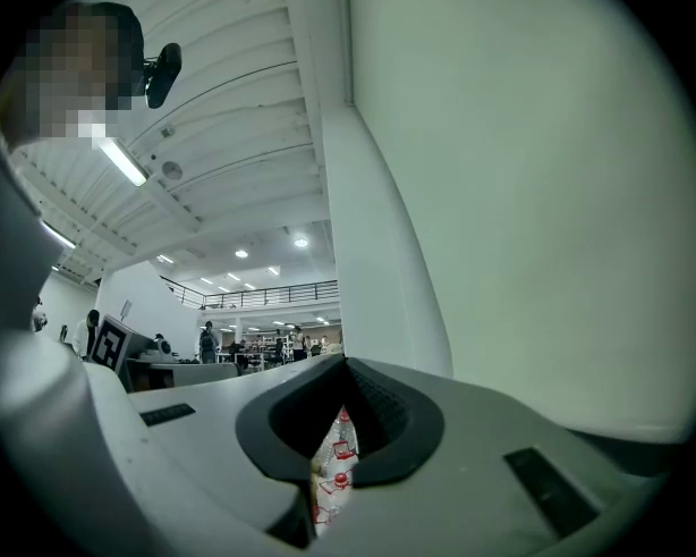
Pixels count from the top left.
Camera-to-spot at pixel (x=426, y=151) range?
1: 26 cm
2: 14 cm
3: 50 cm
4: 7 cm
1

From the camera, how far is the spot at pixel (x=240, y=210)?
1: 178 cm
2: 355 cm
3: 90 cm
1

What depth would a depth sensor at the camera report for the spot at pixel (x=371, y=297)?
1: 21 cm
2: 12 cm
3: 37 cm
3

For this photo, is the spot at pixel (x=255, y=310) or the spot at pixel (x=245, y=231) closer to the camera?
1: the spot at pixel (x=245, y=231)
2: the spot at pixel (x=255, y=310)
1

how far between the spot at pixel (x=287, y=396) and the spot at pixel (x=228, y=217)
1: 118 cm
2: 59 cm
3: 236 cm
3

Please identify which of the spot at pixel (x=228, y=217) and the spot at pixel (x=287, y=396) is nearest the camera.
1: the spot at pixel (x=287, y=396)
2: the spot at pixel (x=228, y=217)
1

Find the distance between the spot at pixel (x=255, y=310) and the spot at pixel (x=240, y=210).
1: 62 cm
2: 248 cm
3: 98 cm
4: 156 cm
2

